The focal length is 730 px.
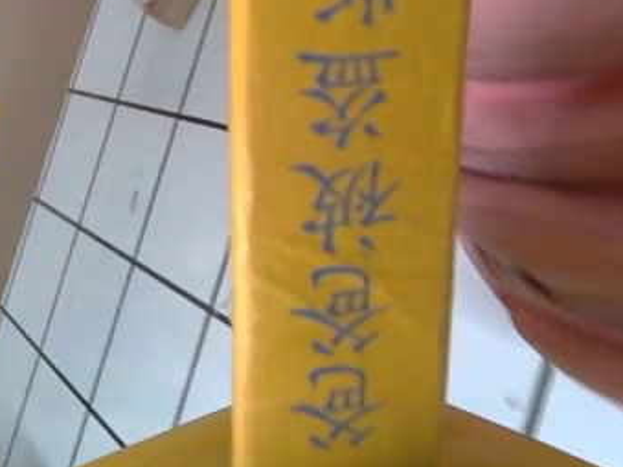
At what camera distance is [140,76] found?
1.732ft

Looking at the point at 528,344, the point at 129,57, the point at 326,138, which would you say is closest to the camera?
the point at 326,138

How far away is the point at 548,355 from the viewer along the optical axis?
246 millimetres

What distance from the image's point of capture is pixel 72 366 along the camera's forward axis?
1.687 feet

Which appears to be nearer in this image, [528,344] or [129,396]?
[528,344]

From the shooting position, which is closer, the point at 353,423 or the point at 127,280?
the point at 353,423

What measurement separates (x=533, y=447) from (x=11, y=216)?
691mm

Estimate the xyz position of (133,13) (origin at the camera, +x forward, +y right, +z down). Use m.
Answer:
(0.559, -0.141, -0.173)

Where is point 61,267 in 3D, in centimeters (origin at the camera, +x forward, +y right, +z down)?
(56.1, -19.3, 2.6)

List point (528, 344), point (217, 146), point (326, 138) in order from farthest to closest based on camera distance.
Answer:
1. point (217, 146)
2. point (528, 344)
3. point (326, 138)

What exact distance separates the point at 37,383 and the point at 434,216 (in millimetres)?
560

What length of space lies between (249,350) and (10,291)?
64.0 centimetres

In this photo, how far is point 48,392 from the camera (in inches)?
21.08

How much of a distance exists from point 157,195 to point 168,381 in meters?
0.122

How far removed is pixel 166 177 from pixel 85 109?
0.166 meters

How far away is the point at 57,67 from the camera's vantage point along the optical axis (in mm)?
681

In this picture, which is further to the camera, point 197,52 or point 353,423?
point 197,52

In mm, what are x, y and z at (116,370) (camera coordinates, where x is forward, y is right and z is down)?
(468, -124, 86)

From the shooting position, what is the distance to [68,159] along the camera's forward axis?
59.8 centimetres

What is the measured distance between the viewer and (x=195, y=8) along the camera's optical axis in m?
0.485

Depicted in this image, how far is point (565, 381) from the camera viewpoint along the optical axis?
246mm

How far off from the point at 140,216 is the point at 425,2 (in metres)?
0.459

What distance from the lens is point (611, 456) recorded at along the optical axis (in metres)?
0.231
